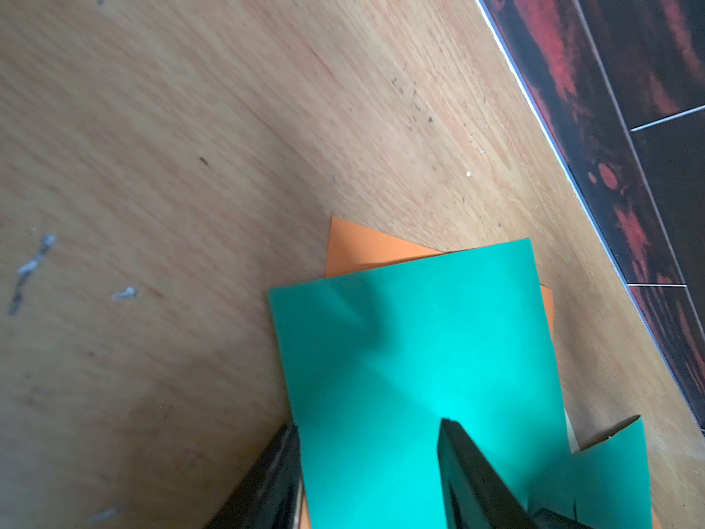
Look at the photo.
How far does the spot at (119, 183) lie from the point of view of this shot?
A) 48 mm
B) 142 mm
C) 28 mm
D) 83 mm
D
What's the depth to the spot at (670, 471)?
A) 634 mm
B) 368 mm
B
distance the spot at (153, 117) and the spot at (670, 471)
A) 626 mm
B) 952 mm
A
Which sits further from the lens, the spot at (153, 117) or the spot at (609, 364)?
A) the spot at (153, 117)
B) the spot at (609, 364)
B
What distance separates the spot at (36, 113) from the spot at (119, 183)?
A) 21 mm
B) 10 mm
A
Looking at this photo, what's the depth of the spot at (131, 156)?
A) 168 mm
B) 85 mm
B
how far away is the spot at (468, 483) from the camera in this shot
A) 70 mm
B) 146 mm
A
